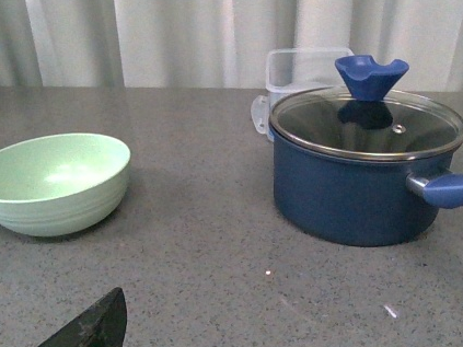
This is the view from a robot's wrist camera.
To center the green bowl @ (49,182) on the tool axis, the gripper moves 22.6 centimeters left and 13.5 centimeters down.
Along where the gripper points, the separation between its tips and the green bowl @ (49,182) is 31.8 centimeters.
